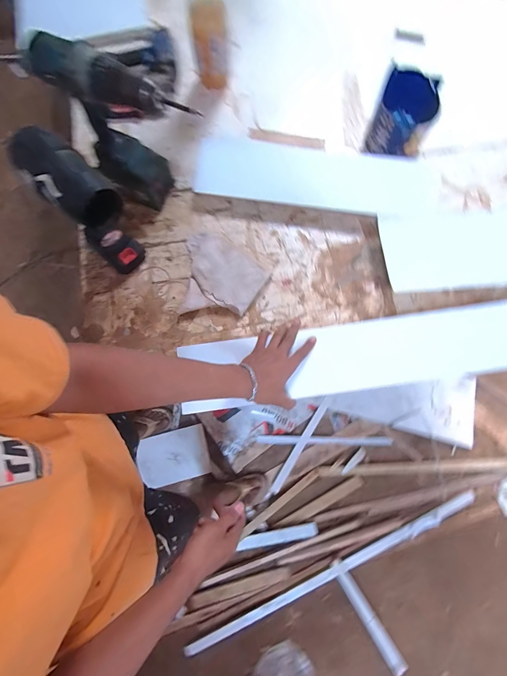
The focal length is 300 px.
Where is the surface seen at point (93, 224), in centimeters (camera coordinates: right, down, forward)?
(-24.3, -17.2, 45.7)

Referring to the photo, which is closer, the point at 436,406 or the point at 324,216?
the point at 324,216

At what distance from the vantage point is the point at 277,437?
4.177ft

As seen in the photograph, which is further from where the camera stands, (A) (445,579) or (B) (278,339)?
(A) (445,579)

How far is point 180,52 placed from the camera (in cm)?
73.2

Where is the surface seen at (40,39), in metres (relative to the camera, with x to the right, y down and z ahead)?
(-0.297, -0.417, 0.421)

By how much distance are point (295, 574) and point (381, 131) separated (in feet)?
4.783

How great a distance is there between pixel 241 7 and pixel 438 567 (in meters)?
1.925

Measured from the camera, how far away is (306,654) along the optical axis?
1110 mm

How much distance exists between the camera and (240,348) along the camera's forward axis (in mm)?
589

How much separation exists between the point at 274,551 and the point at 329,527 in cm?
23.6

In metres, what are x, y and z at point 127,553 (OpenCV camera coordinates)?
(-0.203, 0.346, 0.485)

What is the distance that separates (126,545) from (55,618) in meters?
0.269

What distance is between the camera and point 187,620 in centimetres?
112.3

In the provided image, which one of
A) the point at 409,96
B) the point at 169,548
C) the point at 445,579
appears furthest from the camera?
the point at 445,579

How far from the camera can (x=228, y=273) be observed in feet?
2.009

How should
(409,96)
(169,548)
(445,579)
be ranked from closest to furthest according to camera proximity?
1. (169,548)
2. (409,96)
3. (445,579)

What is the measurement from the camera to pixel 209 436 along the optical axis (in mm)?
1279

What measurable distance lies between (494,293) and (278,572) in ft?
3.955

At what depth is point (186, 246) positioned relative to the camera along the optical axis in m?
0.655

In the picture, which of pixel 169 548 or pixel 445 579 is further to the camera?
pixel 445 579

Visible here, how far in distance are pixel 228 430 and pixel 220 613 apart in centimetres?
66.0

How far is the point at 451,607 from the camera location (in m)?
1.153
